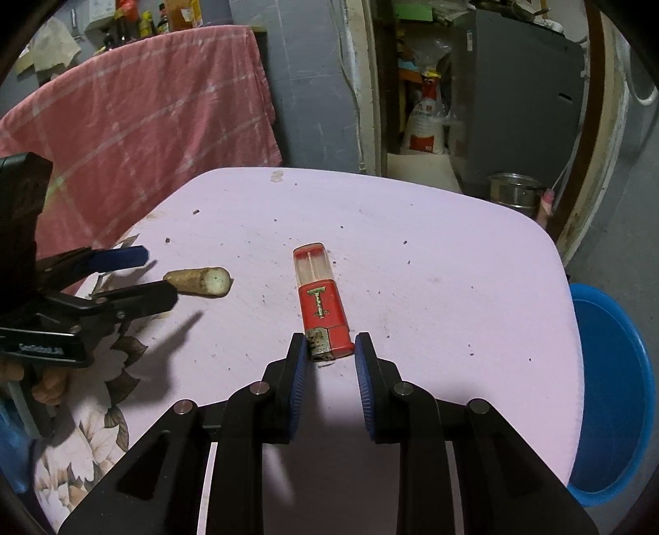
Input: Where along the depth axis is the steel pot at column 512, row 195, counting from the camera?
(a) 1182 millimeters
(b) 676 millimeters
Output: b
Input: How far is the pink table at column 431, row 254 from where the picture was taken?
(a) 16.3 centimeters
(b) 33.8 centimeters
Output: a
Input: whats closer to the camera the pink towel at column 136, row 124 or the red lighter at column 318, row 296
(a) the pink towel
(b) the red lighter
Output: b
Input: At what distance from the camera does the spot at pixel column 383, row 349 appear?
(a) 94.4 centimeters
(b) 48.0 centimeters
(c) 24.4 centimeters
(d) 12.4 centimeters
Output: d
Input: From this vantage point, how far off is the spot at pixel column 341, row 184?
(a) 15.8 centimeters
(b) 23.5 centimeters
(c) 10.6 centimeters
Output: b
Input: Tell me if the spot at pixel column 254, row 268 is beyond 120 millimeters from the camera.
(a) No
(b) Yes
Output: b
